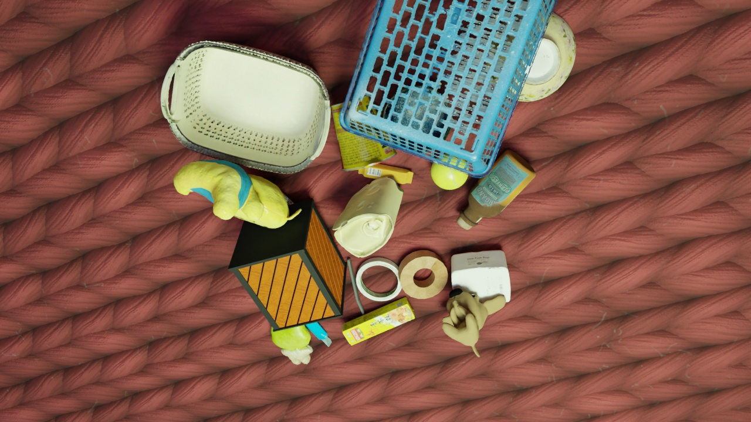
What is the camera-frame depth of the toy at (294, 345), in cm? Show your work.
Edge pixels: (271, 338), (311, 338)
Actual size across the view ≈ 8.5 cm
Size in pixels = 311 - 271 = 40 px
Focal length ≈ 540 px
Distance = focal length * actual size / size in pixels = 540 * 8.5 / 40 = 114.8 cm
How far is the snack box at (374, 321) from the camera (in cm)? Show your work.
Edge pixels: (344, 336), (411, 307)
Actual size across the view ≈ 15.0 cm
Size in pixels = sqrt((411 - 344)^2 + (336 - 307)^2) = 73 px
Distance = focal length * actual size / size in pixels = 540 * 15.0 / 73 = 111.0 cm
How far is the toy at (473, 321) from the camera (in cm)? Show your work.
Edge pixels: (504, 295), (475, 354)
Actual size across the view ≈ 12.0 cm
Size in pixels = sqrt((504 - 475)^2 + (354 - 295)^2) = 66 px
Distance = focal length * actual size / size in pixels = 540 * 12.0 / 66 = 98.2 cm
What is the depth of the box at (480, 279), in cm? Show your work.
Edge pixels: (450, 276), (509, 276)
Actual size across the view ≈ 11.4 cm
Size in pixels = 509 - 450 = 59 px
Distance = focal length * actual size / size in pixels = 540 * 11.4 / 59 = 104.3 cm
